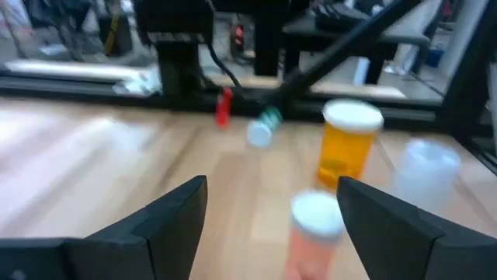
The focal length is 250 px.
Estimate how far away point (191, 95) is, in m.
0.336
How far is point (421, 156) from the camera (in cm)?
16.1
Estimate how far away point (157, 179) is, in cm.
22.1
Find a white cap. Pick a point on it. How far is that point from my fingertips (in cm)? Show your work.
Where the fingertips would meet: at (274, 186), depth ≈ 11.0 cm
White cap: at (349, 113), depth ≈ 19.9 cm
Ahead = object depth - fingertip depth = 19.9 - 11.0 = 8.9 cm
Right of the fingertips ≈ 6.9 cm
Down from the fingertips ≈ -4.2 cm
Distance = √(ahead² + right² + down²) = √(8.9² + 6.9² + (-4.2)²) = 12.0 cm
